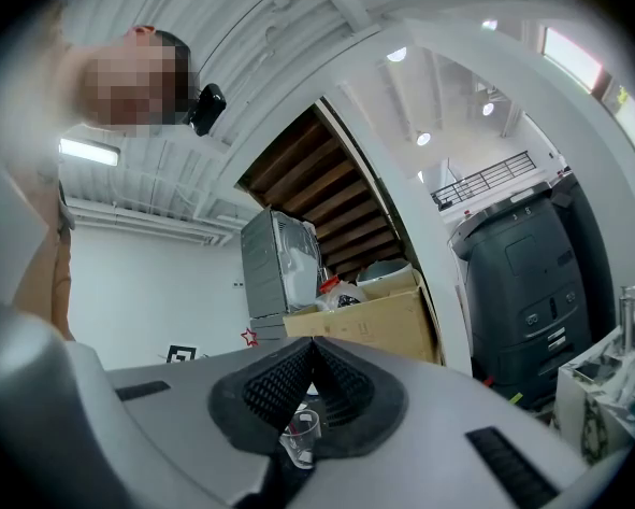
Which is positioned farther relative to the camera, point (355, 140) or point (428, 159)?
point (428, 159)

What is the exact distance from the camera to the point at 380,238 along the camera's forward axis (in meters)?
2.174

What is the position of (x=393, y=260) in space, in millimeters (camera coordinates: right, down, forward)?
(677, 55, 1359)

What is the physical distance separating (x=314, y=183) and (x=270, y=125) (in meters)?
0.802

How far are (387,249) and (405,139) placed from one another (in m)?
4.201

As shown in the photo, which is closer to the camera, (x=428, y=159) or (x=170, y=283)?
(x=170, y=283)

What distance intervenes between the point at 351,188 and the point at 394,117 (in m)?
3.780

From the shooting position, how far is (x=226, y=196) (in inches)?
72.57

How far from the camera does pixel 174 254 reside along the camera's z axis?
2153 millimetres

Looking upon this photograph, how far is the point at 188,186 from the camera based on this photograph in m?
1.614

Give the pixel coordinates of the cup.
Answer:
[301, 436]

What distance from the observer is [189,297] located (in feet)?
6.958

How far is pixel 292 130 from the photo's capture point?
1.437m

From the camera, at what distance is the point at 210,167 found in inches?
63.42

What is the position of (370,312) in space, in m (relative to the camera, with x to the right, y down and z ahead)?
(0.147, 0.161, 0.424)

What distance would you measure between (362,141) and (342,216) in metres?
1.316

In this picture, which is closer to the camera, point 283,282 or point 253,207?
point 283,282

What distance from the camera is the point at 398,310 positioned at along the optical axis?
386mm
